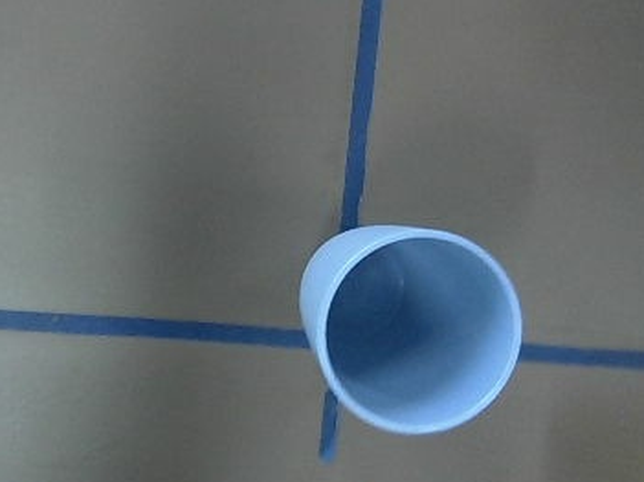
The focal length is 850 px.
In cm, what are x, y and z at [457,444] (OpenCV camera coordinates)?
(6.8, 10.3, 44.5)

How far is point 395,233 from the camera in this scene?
323 mm

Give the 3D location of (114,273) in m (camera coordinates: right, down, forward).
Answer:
(-0.100, 0.016, 0.404)

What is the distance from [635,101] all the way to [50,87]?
0.286 m

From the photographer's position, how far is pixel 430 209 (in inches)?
16.84

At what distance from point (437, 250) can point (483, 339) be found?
0.134ft

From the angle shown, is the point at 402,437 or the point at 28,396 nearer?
the point at 28,396

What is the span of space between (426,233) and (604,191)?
0.160m

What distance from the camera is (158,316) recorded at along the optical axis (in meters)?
0.410

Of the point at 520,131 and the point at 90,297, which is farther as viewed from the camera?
the point at 520,131

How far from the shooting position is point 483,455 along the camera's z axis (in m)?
0.449

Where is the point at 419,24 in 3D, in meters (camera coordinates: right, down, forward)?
(0.046, -0.104, 0.415)

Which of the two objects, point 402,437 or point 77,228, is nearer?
point 77,228

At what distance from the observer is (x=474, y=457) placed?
44.8cm

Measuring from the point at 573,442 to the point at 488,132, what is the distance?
6.54 inches

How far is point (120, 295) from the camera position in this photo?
1.331 feet

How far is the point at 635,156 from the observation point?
44.2 centimetres

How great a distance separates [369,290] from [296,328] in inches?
1.61

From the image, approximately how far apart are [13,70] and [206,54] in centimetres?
9.1

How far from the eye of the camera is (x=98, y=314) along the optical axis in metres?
0.405

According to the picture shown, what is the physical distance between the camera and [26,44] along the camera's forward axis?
15.09 inches
